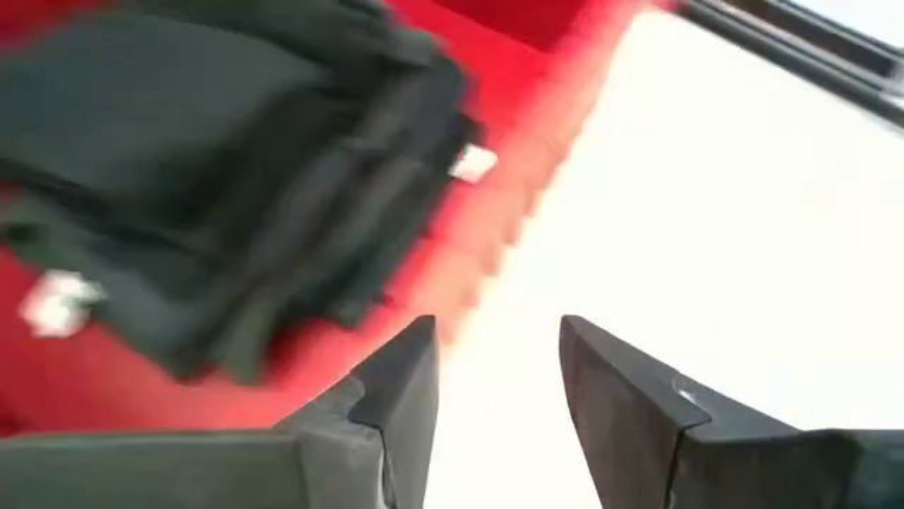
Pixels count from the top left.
(1) How much do the fingers need to go left or right to get in line with the white label at pixel (67,320)?
[1] 30.6cm to the right
[2] 30.6cm to the left
Solution: 2
(2) Tool tip moves 28cm along its heading. Still short of the white label at pixel (67,320) afterwards?
[1] No
[2] Yes
Solution: 1
